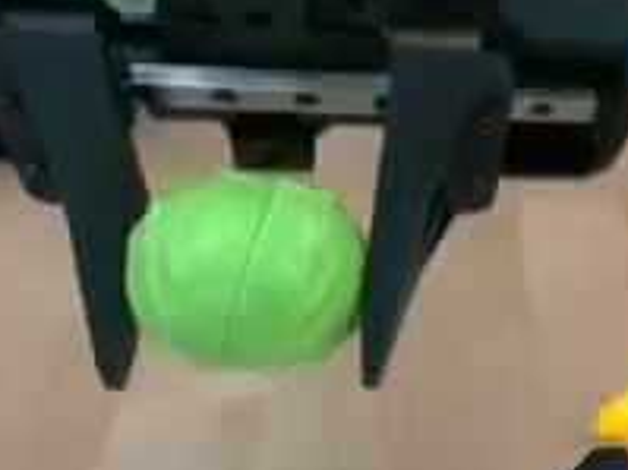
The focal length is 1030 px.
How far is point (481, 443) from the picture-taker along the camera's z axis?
12.74 inches

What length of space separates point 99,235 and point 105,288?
0.49 inches

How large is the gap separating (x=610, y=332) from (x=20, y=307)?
220 mm

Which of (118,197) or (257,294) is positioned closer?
(257,294)

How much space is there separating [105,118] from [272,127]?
5.0 centimetres

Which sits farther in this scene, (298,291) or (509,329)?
(509,329)

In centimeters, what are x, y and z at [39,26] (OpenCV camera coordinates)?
(-5.9, -4.6, 25.7)

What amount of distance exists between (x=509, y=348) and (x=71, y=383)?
0.150 m

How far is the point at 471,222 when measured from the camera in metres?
0.447

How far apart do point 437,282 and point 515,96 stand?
148 mm

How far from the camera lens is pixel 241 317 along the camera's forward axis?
222mm

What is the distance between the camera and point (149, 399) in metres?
0.362

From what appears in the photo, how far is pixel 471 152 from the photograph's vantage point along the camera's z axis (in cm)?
25.4

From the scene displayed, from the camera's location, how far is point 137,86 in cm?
27.7

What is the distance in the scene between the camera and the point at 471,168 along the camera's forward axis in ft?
0.848

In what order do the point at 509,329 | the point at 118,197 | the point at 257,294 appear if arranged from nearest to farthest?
the point at 257,294 < the point at 118,197 < the point at 509,329

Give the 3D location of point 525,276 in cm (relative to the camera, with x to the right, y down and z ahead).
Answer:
(8.5, 1.6, 40.8)

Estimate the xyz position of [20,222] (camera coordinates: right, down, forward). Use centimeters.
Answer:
(-11.8, -0.4, 47.4)

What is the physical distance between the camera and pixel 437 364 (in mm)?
361

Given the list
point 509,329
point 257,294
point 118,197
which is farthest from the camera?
point 509,329

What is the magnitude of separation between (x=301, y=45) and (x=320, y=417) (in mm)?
132

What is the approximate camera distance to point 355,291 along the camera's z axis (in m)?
0.232
